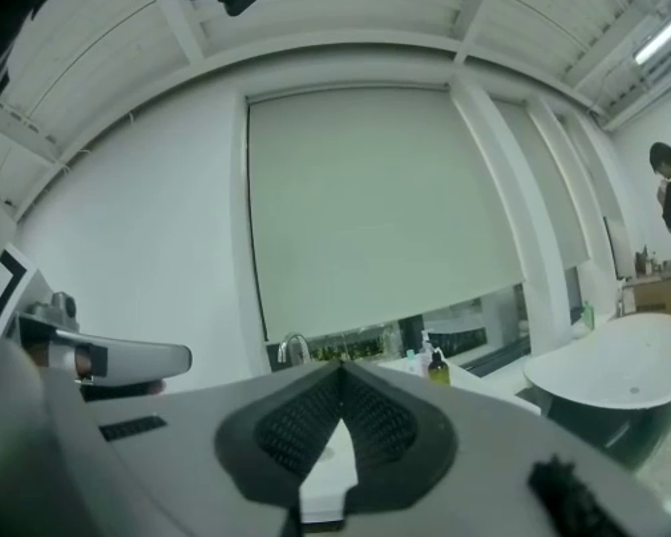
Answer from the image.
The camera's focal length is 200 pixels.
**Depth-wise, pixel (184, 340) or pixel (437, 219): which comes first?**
Pixel (184, 340)

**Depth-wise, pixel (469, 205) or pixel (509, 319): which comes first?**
Pixel (469, 205)

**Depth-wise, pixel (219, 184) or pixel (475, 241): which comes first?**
Pixel (219, 184)

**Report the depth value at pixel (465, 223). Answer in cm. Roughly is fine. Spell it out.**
One hundred centimetres

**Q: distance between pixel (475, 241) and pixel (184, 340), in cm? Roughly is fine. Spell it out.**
One hundred fifty-five centimetres

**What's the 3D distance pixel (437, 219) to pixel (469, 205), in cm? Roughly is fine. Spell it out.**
Twenty-six centimetres

